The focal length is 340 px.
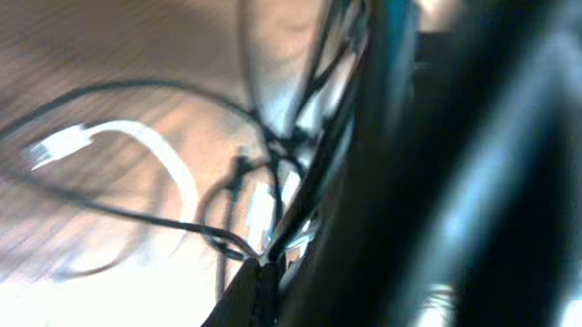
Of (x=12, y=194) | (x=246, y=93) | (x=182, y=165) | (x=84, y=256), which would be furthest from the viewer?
(x=246, y=93)

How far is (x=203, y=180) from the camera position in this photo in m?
0.270

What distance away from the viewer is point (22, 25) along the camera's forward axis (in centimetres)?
18.9

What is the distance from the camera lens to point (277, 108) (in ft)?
1.178

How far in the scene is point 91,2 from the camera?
0.223m

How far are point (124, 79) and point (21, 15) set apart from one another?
0.065 metres

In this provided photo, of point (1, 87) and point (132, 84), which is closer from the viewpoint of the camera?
point (1, 87)

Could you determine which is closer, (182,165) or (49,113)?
(49,113)

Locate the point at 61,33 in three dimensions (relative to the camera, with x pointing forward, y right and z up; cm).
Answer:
(20.5, -14.6, 8.2)

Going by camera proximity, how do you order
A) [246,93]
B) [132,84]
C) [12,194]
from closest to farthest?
1. [12,194]
2. [132,84]
3. [246,93]

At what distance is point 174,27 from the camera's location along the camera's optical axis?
27.3cm

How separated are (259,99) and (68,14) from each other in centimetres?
17.4

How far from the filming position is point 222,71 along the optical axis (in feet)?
1.006

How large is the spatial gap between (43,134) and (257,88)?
0.195 meters

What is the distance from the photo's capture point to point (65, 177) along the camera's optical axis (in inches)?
7.63

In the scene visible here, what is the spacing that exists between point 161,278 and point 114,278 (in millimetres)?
32

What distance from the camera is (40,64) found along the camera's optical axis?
19.4cm

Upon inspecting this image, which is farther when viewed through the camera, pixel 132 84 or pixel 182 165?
pixel 182 165

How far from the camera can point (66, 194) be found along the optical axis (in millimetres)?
193

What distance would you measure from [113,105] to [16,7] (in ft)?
0.242

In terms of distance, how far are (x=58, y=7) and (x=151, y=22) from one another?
0.065 metres

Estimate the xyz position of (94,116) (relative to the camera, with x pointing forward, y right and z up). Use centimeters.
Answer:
(21.2, -12.8, 3.0)

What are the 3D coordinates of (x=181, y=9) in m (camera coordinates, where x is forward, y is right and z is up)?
(0.282, -0.094, 0.132)
